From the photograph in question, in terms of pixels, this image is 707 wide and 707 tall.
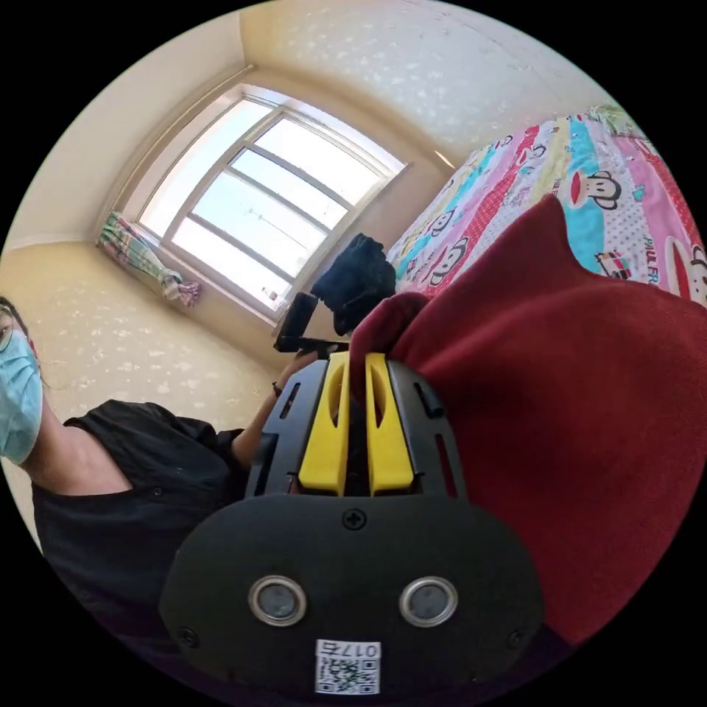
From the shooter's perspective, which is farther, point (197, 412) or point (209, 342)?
point (209, 342)

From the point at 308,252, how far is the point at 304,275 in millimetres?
227

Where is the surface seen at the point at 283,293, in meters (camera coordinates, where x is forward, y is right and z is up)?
(1.752, -0.636, 0.604)

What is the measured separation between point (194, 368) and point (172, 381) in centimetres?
22.4

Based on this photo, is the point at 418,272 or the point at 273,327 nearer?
the point at 418,272

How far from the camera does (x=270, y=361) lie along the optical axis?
70.95 inches

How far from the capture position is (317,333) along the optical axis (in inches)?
72.74

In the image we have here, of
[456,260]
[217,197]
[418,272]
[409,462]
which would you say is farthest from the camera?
[217,197]

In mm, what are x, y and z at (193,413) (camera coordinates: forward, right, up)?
(830, -802, -268)

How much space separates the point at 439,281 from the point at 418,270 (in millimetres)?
202

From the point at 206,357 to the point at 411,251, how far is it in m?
1.458

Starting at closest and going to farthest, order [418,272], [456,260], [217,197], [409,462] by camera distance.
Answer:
[409,462]
[456,260]
[418,272]
[217,197]

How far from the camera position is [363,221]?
5.004 feet

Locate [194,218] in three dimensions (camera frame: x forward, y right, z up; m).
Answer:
(1.316, -1.506, 1.338)

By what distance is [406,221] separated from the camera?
150.6cm

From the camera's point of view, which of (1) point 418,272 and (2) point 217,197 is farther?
(2) point 217,197

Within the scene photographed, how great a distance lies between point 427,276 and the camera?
644mm

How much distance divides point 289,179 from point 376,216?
2.957ft

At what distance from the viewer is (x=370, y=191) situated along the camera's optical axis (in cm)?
153.6

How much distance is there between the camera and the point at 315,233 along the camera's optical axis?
1654 millimetres

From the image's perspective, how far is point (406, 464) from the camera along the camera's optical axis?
0.064m

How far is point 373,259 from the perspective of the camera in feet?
2.837

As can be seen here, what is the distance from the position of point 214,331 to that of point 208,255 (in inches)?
28.83
